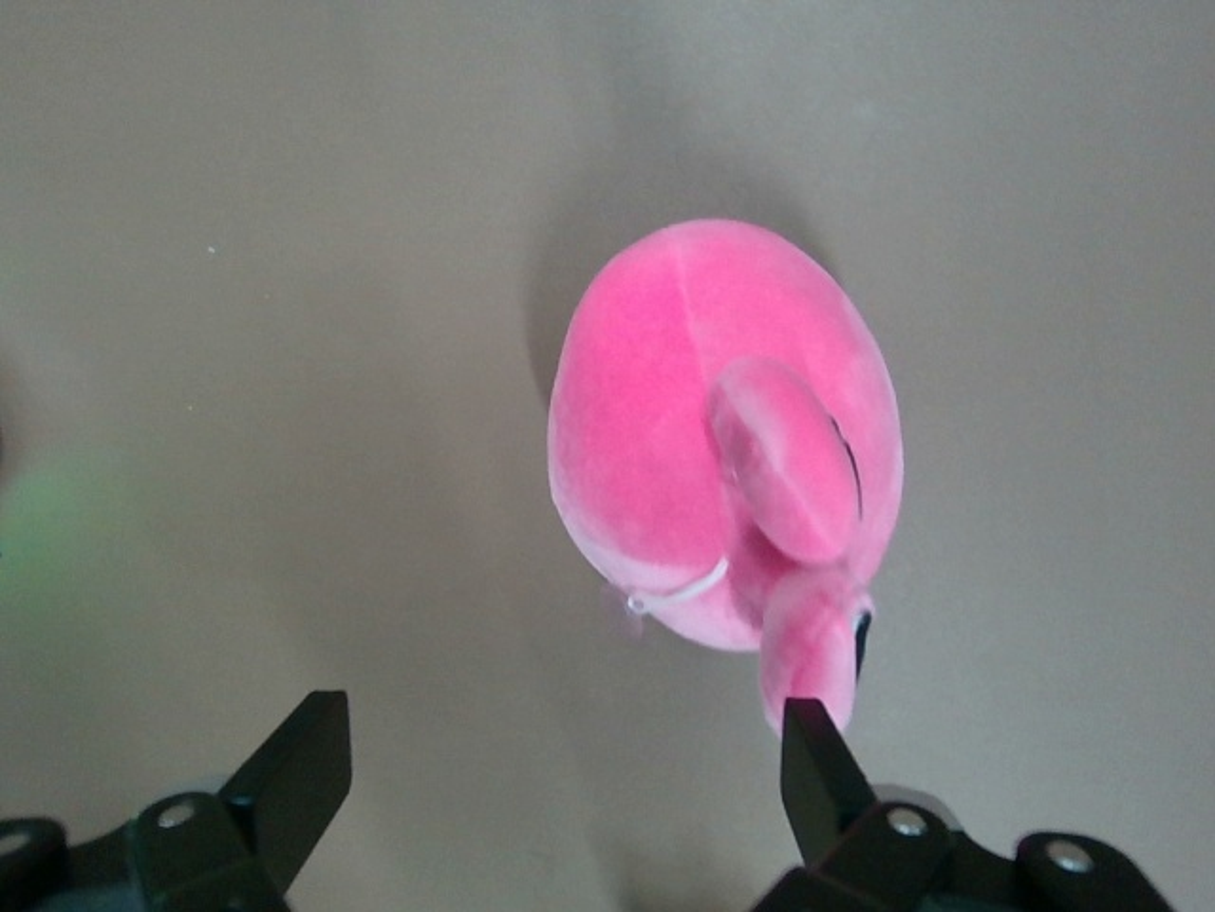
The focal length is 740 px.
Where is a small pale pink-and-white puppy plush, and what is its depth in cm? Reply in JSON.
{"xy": [728, 445], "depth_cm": 22.3}
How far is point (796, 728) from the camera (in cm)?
13.7
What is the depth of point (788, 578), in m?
0.23
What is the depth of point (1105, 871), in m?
0.09
